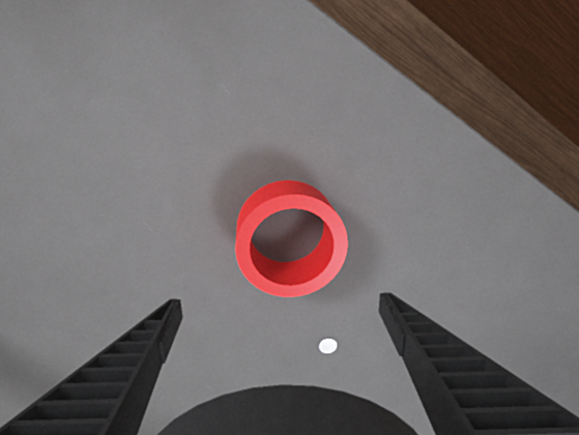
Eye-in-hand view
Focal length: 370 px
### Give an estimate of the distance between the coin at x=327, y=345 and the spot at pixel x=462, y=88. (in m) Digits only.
1.023

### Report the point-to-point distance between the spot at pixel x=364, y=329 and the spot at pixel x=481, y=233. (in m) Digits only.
0.165

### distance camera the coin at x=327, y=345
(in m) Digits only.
0.430

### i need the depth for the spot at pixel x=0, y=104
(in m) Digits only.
0.308

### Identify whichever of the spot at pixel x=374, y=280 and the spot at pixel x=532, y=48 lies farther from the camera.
spot at pixel x=532, y=48

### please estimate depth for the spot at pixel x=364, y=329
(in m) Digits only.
0.430

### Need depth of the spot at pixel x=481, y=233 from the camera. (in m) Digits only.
0.401

